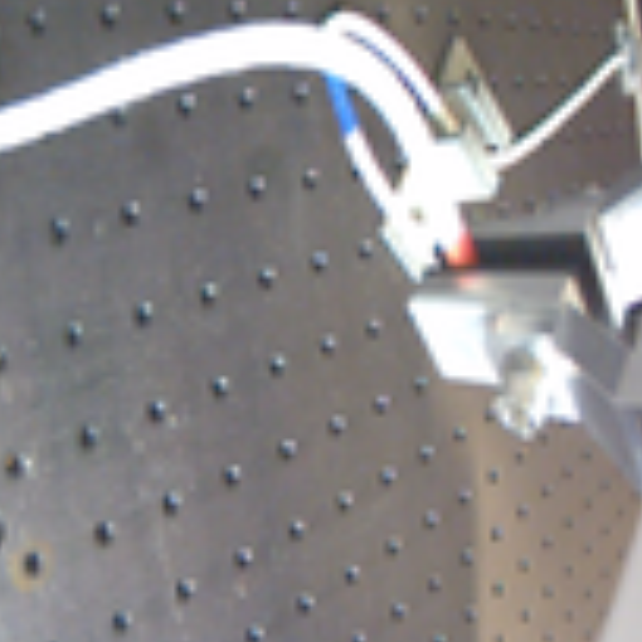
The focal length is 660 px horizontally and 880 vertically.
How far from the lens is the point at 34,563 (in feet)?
0.618

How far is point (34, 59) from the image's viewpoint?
182 mm

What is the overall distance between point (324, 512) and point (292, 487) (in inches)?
0.72

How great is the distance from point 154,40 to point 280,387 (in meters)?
0.103

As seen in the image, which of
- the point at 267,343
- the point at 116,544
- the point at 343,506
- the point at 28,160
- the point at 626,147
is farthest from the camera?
the point at 626,147

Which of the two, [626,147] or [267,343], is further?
[626,147]

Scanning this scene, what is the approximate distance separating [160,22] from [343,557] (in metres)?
0.170

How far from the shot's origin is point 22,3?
0.178 m

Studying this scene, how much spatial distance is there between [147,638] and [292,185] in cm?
13.3

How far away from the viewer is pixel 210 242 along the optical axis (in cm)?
22.3

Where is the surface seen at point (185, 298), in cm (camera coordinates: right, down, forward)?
(-4.5, -0.5, 21.8)

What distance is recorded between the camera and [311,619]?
0.834 feet

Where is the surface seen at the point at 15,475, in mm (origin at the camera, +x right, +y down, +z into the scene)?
(-91, 35, 182)

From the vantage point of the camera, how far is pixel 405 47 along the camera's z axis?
280mm

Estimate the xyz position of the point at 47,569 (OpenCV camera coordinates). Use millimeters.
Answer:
(-85, 59, 188)

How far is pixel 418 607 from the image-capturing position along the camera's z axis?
11.57 inches

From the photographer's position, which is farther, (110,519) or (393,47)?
(393,47)

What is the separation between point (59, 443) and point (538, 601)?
11.10 inches

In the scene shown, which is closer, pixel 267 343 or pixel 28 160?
pixel 28 160

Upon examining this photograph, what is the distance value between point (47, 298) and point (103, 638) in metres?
0.085

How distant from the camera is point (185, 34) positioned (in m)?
0.214

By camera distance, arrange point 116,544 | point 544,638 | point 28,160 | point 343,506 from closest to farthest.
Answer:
point 28,160 → point 116,544 → point 343,506 → point 544,638

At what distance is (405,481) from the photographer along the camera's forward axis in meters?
0.286
